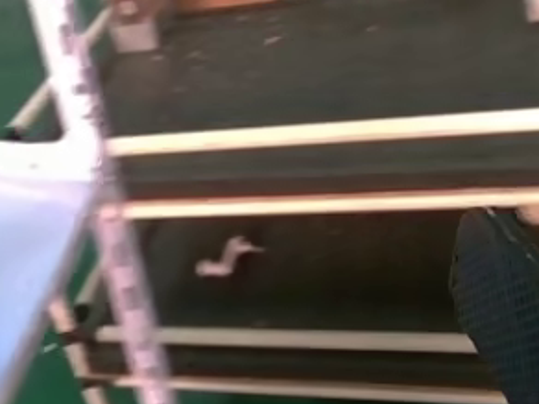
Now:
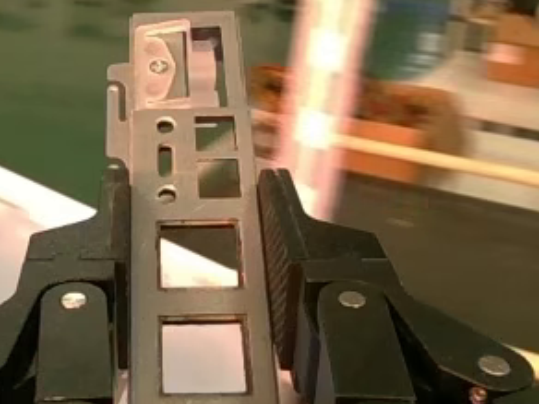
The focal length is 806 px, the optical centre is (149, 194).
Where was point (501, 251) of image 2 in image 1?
[361, 36]
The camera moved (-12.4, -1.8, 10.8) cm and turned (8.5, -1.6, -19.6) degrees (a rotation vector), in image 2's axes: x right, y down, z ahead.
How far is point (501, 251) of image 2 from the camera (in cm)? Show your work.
In image 1: (361, 36)
Lens distortion: small
With the camera's turn undone = (361, 36) rotated by (-8.5, 1.6, 19.6) degrees = (403, 238)
Disparity in x = 403 - 501 = -98 px
Pixels from centre = 403 - 149 = 254 px
Depth = (focal length · move right - pixels from centre · move ahead) / disparity = (806 · (-12.4) - 254 · 10.8) / (-98) = (-9994.4 - 2743.2) / (-98) = -12737.6 / (-98) = 130.0 cm
